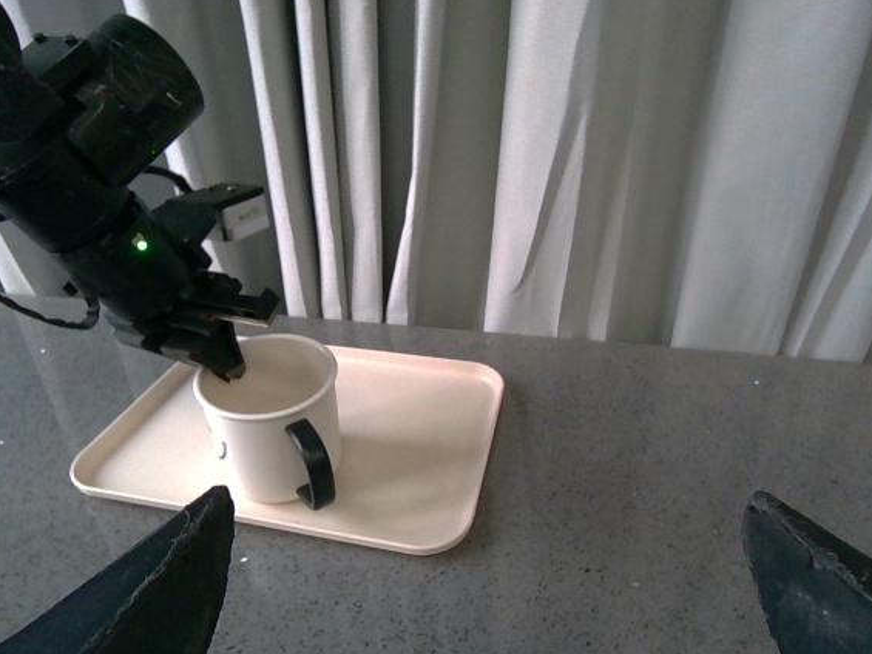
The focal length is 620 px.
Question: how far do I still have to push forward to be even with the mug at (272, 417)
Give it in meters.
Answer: 0.231m.

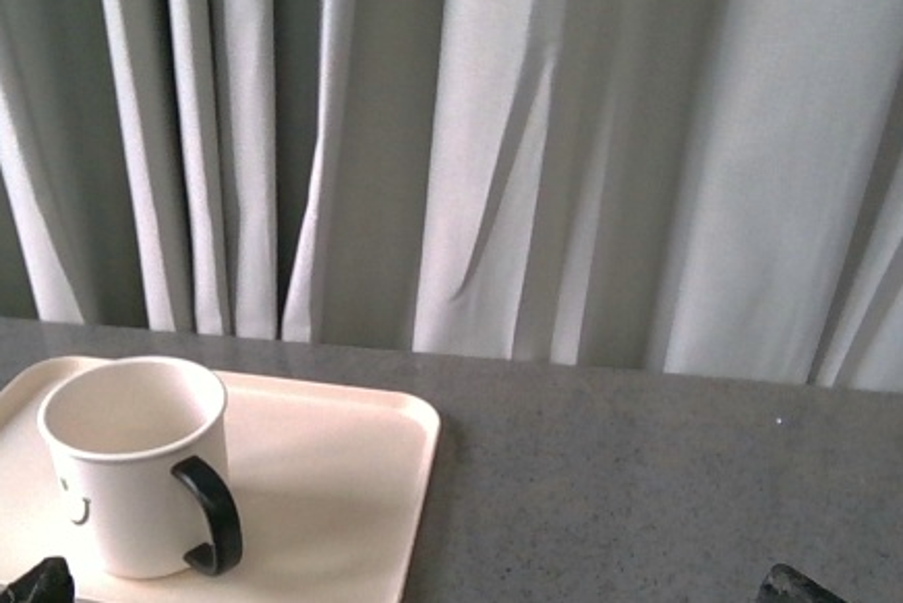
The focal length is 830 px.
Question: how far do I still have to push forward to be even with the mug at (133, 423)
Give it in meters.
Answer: 0.316m.

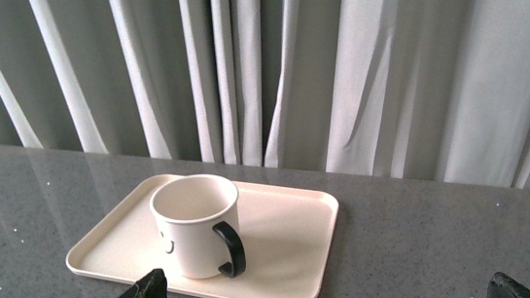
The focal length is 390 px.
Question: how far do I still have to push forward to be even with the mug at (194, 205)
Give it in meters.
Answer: 0.315m.

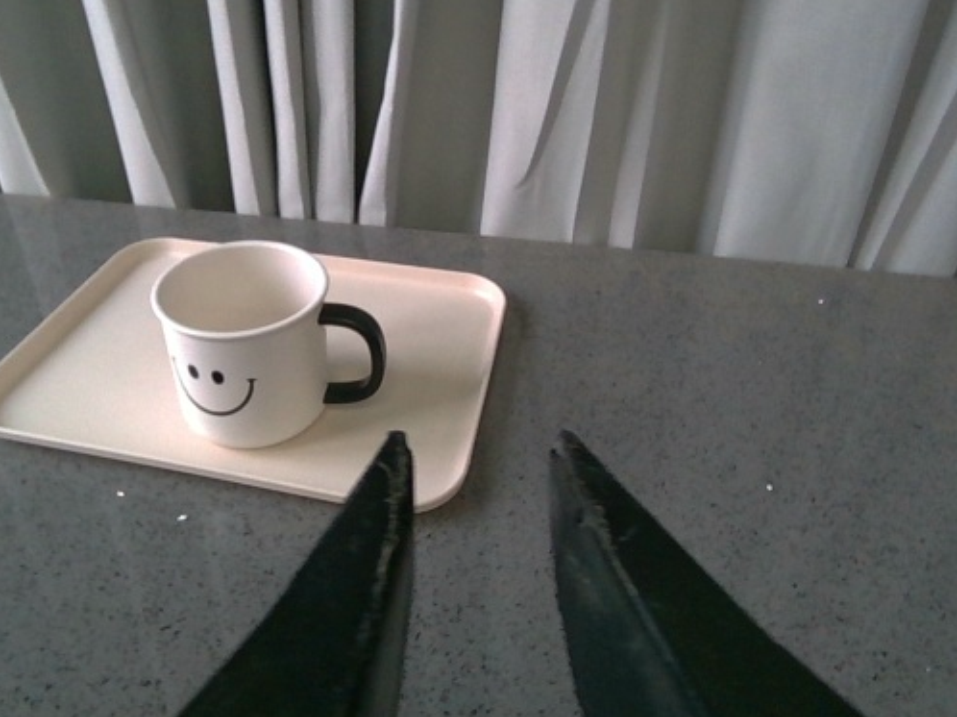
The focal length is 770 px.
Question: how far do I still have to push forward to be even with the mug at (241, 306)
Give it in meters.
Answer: 0.318m.

